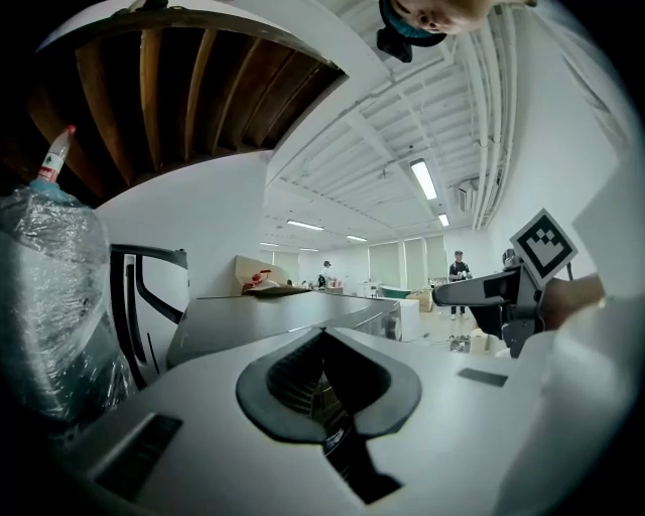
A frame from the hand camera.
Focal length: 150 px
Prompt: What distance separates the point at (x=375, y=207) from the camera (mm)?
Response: 3531 mm, roughly.

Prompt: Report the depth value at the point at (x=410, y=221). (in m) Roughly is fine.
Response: Depth: 4.17 m.

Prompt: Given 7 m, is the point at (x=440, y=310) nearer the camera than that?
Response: Yes

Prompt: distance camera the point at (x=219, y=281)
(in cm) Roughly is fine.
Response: I'd say 131 cm.

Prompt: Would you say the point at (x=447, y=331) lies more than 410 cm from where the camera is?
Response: No

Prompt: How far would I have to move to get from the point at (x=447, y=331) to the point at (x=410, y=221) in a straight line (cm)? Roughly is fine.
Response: I'd say 316 cm.

